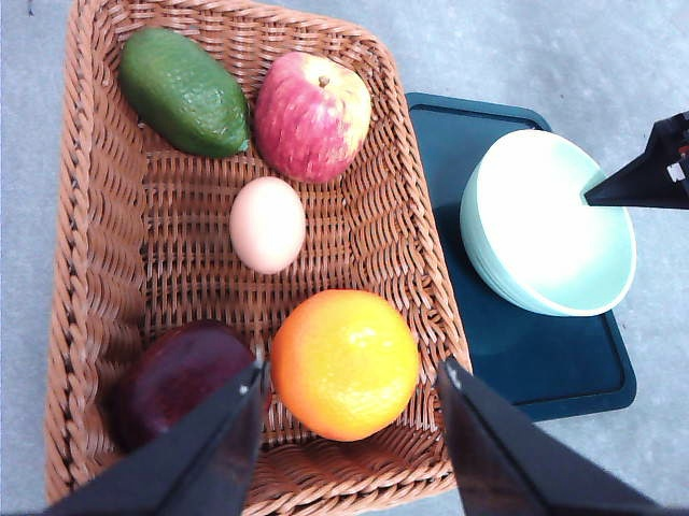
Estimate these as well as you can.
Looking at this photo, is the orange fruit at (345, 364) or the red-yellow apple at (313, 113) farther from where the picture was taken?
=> The red-yellow apple, I'd say.
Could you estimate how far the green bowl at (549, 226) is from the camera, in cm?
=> Maybe 39.6 centimeters.
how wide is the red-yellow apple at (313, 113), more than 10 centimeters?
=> No
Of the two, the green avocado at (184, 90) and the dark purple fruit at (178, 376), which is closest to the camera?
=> Looks like the dark purple fruit.
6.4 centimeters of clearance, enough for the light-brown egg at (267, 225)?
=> Yes
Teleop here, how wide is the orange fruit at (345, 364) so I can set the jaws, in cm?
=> 7.5 centimeters
